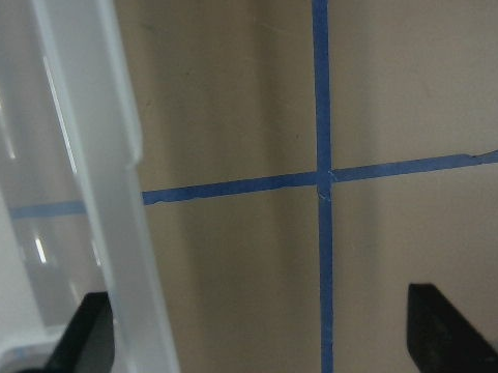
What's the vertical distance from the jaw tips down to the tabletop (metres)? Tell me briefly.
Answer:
The tips are 0.168 metres up.
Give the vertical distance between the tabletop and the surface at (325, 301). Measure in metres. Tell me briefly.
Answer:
Its height is 0.000 metres.
